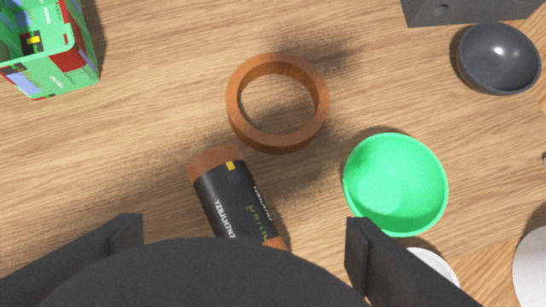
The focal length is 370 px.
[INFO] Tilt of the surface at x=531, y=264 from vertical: 0 degrees
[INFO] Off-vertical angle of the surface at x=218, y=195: 70 degrees
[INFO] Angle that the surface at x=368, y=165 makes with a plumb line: 42 degrees
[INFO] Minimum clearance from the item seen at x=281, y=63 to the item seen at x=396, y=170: 0.037 metres
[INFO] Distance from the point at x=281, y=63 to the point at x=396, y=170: 0.148 metres
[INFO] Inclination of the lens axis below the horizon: 71 degrees
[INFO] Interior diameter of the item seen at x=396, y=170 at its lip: 0.082 metres
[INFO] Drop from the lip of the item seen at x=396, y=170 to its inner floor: 0.040 metres
